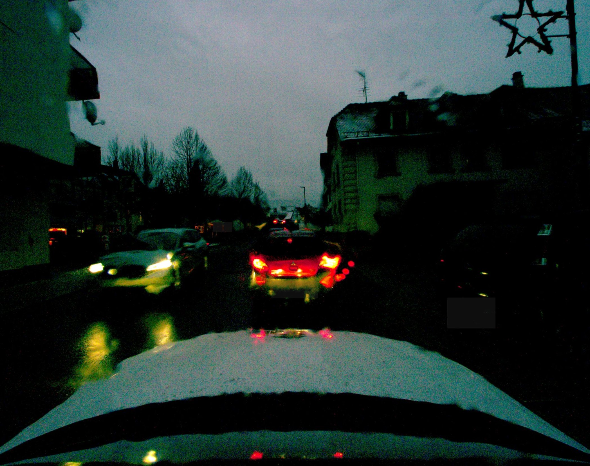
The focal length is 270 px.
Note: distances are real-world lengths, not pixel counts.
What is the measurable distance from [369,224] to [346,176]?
3205 mm

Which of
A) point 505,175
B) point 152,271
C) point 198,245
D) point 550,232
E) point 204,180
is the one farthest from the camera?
point 204,180

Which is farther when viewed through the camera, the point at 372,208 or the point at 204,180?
the point at 204,180

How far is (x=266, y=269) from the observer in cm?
504

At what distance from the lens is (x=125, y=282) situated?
608 cm

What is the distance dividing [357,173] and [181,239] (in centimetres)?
1175

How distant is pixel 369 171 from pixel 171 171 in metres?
17.9

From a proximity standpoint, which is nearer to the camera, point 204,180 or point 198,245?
point 198,245

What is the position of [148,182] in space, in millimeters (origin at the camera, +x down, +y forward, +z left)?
(-2343, 12508, 6965)

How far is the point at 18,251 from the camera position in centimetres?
747

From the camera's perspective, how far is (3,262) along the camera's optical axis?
7050 millimetres

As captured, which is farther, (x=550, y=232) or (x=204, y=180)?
(x=204, y=180)

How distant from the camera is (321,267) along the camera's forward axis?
198 inches

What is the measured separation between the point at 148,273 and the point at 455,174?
56.2 feet

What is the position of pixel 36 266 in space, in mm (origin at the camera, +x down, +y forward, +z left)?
(1024, 8061, 8047)

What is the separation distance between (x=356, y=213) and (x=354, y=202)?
62cm

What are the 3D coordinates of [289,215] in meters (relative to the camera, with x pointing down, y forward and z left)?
(-4.08, 63.30, 1.36)

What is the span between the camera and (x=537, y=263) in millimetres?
2776

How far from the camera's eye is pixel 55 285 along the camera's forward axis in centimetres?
749

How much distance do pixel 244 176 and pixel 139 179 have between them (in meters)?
35.0

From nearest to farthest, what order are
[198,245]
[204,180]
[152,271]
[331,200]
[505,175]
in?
[152,271], [198,245], [505,175], [331,200], [204,180]

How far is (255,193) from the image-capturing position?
151 feet

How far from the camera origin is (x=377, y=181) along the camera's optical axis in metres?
16.7
